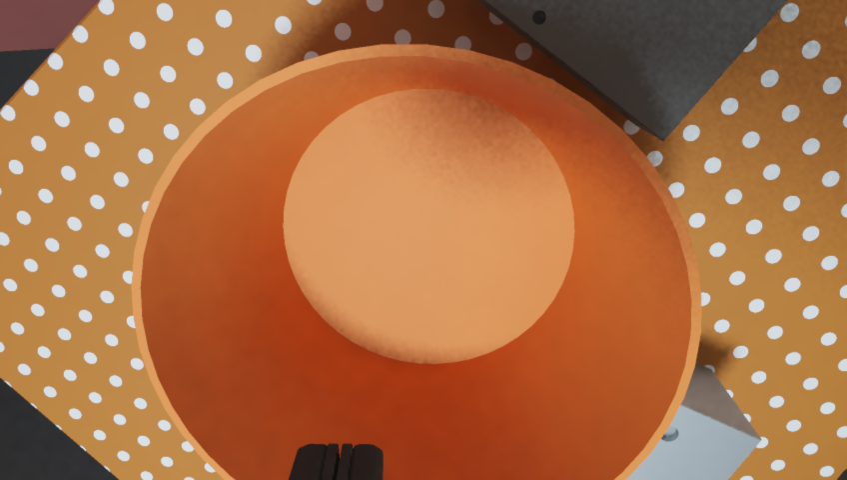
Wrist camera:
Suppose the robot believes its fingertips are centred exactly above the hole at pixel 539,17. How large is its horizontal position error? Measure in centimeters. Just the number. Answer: 11
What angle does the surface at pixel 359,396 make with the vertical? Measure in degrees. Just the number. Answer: 12
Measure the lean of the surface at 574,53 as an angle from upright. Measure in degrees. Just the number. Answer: 90
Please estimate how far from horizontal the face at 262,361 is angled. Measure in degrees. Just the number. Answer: 79
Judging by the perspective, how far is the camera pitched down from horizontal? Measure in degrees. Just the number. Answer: 69
